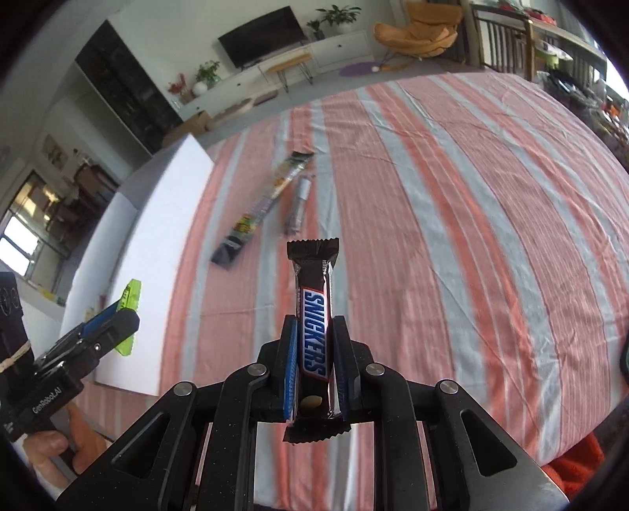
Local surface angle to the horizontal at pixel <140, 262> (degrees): 87
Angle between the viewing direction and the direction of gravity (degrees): 38
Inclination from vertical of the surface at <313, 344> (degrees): 72
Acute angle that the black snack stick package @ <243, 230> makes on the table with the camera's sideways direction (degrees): 57
